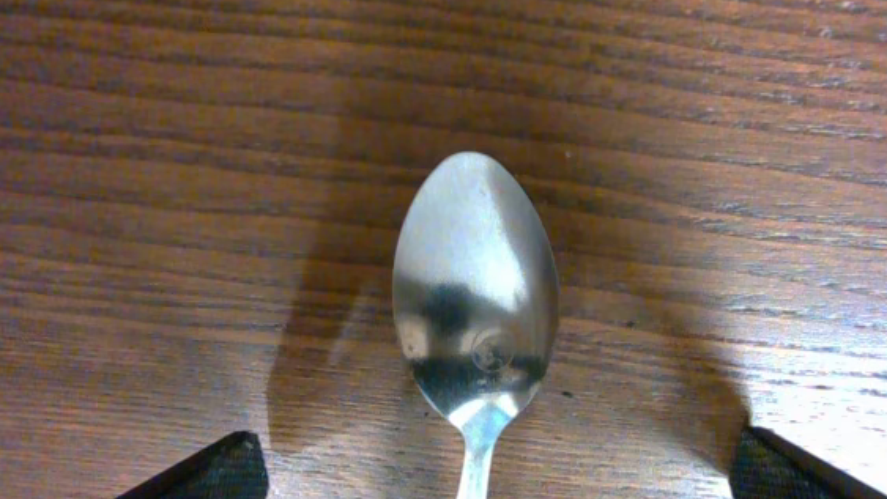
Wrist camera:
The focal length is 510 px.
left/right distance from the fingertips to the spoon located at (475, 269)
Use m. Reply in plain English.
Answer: Should be 0.003 metres left.
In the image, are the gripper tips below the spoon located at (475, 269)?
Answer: Yes.
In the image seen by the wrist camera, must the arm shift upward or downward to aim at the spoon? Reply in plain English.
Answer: Should be up.
